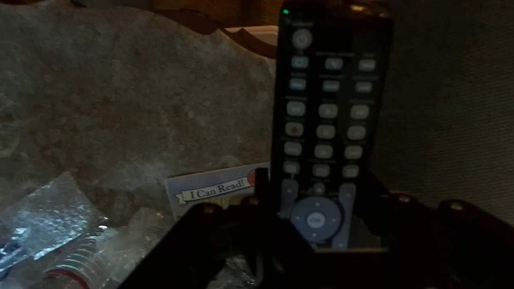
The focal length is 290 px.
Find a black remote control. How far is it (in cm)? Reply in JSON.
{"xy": [334, 38], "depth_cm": 12.4}
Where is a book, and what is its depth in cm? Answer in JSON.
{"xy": [220, 187], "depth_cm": 38.6}
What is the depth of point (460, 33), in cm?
22.7
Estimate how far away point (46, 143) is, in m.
0.380
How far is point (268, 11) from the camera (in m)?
0.870
